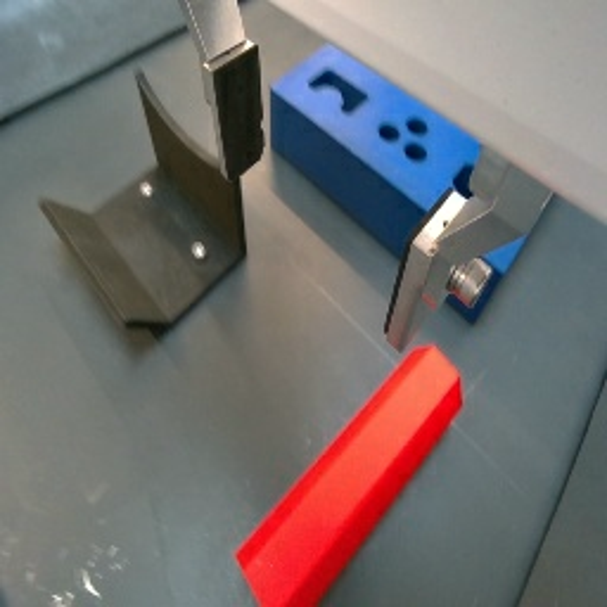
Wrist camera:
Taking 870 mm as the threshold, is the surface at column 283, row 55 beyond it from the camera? no
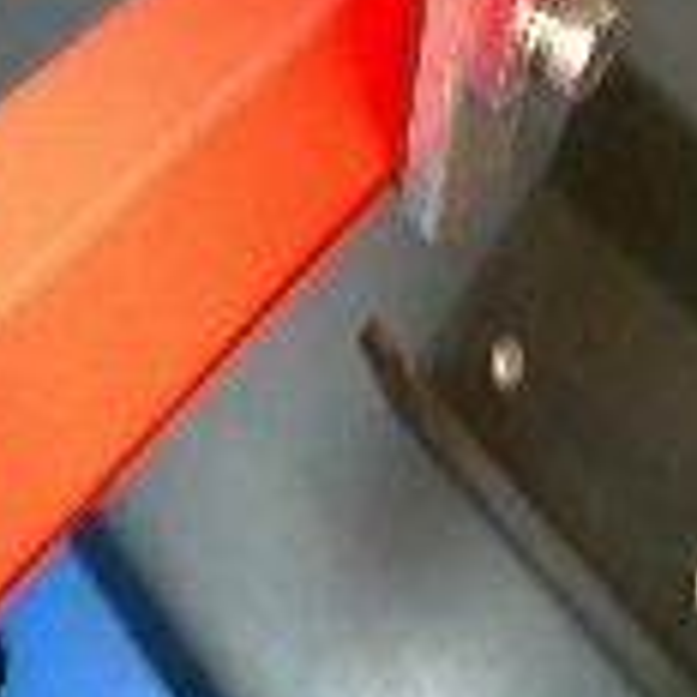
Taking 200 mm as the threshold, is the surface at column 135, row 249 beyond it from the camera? no
